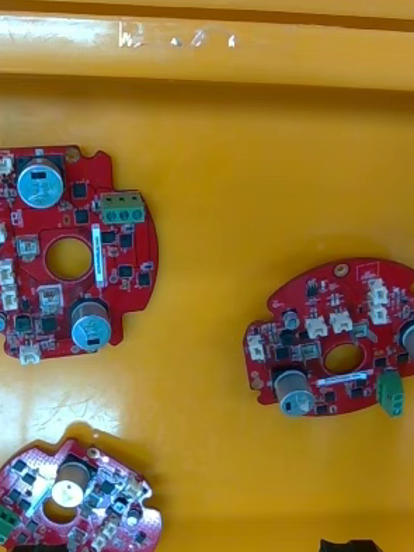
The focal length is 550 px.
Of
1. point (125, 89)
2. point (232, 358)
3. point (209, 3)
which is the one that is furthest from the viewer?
point (232, 358)

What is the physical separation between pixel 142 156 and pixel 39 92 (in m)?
0.045

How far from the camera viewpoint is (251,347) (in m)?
0.245

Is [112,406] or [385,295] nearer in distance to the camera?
[385,295]

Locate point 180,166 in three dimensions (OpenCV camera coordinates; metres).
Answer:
(-0.011, -0.044, 0.226)

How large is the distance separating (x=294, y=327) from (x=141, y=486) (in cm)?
11.4

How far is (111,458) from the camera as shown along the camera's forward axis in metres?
0.271

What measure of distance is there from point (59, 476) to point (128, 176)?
0.480ft

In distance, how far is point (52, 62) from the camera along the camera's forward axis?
149 millimetres

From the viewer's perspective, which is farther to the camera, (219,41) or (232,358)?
(232,358)

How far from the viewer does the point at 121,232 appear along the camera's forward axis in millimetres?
229

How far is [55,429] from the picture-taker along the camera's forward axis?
27.1cm

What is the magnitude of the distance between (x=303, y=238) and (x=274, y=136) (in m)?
0.046

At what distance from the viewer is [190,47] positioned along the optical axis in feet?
0.494

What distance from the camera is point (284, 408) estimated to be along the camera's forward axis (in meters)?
0.249

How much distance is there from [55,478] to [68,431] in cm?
2.3

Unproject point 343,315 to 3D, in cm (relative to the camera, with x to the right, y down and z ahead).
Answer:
(6.0, 1.7, 24.3)

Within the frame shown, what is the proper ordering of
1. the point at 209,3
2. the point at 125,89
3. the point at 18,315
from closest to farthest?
the point at 209,3 < the point at 125,89 < the point at 18,315

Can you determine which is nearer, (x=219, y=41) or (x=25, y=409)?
(x=219, y=41)

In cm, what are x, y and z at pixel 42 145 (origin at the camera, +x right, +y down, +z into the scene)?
(-6.4, -5.1, 21.7)

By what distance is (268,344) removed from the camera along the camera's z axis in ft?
0.816

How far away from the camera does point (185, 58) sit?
0.152 metres

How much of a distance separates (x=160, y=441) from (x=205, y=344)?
60 mm
